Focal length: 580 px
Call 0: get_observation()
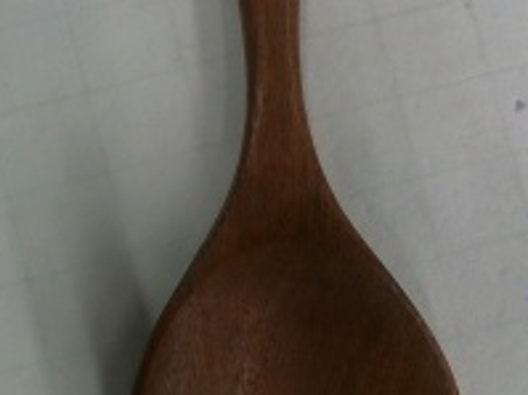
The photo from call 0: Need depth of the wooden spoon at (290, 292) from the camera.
12.4 centimetres.

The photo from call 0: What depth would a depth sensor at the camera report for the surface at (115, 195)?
13.3 centimetres.

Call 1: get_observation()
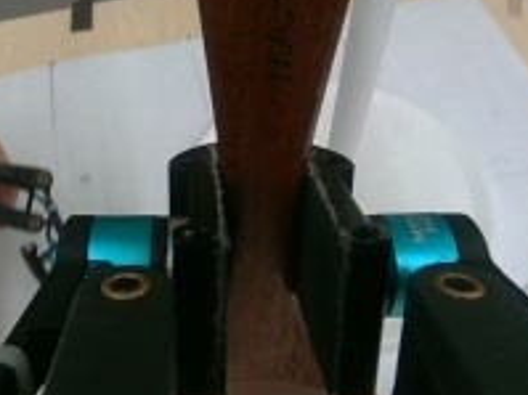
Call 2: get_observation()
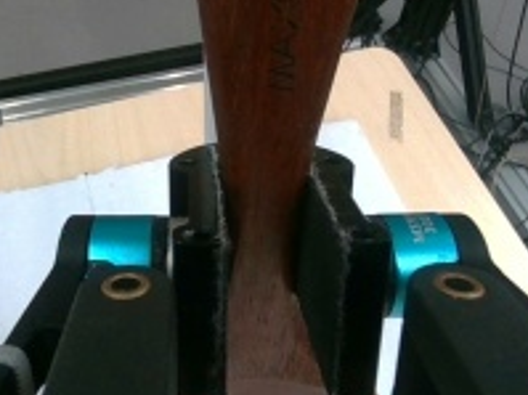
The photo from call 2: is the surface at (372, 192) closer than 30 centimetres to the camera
No.

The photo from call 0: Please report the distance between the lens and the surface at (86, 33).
13.1 centimetres.

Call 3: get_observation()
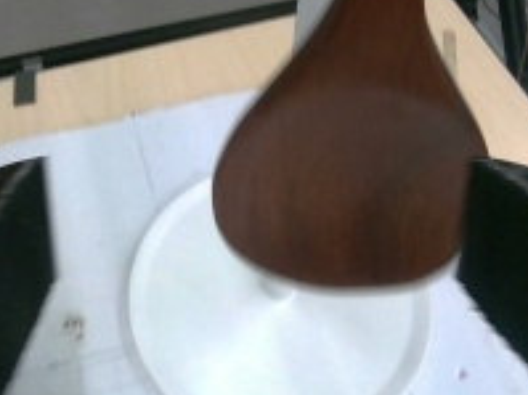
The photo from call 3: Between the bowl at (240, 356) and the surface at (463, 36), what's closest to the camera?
The bowl at (240, 356).

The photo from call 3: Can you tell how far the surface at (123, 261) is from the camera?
42.3 centimetres.

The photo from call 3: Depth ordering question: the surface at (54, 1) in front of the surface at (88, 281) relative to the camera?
No.

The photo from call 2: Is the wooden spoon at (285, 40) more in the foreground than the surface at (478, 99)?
Yes.

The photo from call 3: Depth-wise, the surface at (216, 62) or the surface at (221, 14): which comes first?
The surface at (216, 62).

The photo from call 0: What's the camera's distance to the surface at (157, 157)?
13.4 centimetres.

